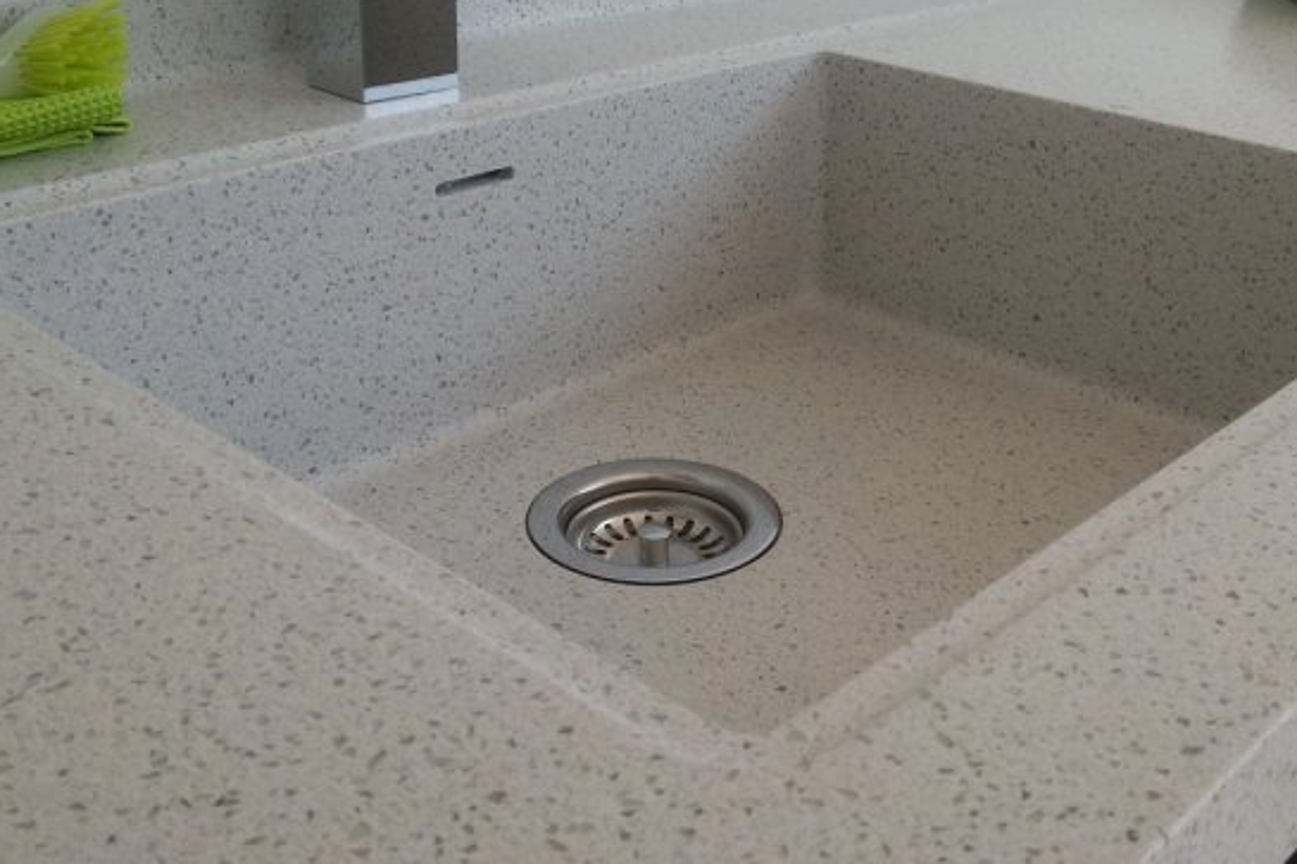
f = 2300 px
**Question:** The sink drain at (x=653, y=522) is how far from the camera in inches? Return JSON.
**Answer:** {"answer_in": 38.4}

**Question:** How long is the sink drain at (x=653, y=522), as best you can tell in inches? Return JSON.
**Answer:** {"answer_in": 4.2}

